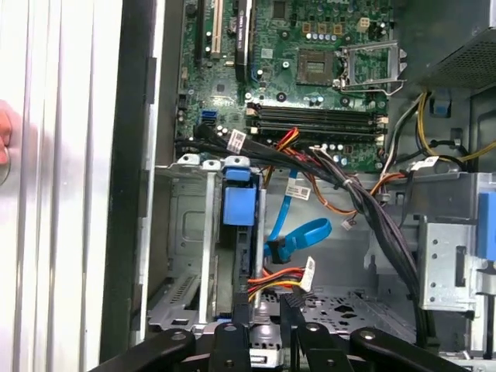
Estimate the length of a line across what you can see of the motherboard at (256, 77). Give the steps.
Real size ≈ 23.7 cm
Endpoints: (180, 73), (385, 86)
Apparent size = sqrt((385 - 180)^2 + (86 - 73)^2) = 205 px
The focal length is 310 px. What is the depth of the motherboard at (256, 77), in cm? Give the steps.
Depth = focal length * real size / apparent size = 310 * 23.7 / 205 = 35.8 cm
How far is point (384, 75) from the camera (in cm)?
35.8
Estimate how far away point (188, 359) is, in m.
0.103
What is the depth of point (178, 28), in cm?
34.4
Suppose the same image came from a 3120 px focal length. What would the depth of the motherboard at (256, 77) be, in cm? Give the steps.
Depth = focal length * real size / apparent size = 3120 * 23.7 / 205 = 360.7 cm
